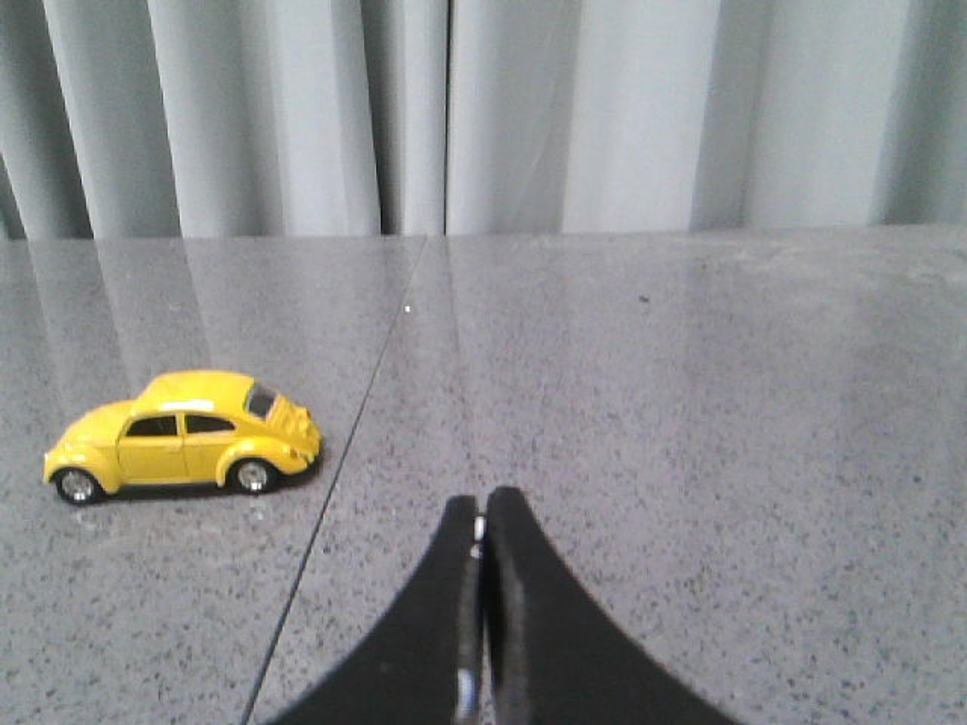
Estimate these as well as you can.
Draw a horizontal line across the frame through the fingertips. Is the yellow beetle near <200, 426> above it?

Yes.

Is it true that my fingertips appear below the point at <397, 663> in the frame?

No.

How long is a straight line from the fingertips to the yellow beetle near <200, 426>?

211 millimeters.

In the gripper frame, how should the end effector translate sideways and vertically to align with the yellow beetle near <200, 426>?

114 millimeters to the left, 63 millimeters down.

